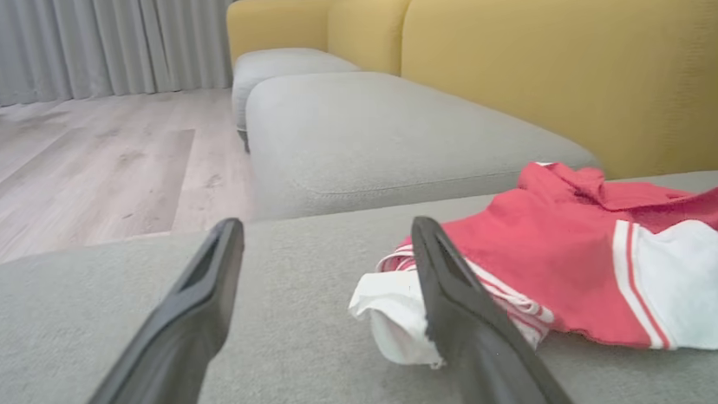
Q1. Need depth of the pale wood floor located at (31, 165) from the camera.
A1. Roughly 174.4 cm from the viewpoint.

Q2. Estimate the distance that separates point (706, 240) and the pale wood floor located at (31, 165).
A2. They're about 222.0 cm apart.

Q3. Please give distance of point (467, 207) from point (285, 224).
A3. ~19.0 cm

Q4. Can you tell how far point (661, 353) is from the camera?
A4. Roughly 26.1 cm.

